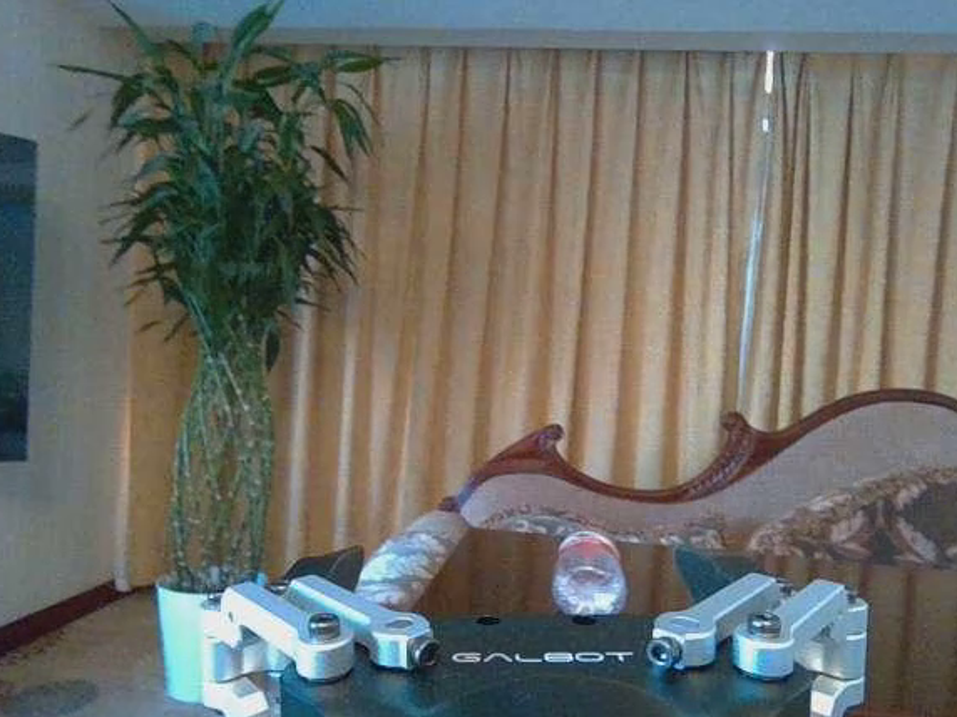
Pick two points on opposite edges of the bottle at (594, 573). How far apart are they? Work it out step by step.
Actual size ~ 6.2 cm
Edges: (554, 573), (623, 573)
Size in the image = 623 - 554 = 69 px
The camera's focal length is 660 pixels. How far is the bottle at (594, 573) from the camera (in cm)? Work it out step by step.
Depth = focal length * actual size / size in the image = 660 * 6.2 / 69 = 59.3 cm
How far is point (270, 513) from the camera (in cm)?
269.7
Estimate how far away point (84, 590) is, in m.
2.583
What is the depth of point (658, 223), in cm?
255.1
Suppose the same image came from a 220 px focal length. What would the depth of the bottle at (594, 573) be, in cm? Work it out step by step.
Depth = focal length * actual size / size in the image = 220 * 6.2 / 69 = 19.8 cm
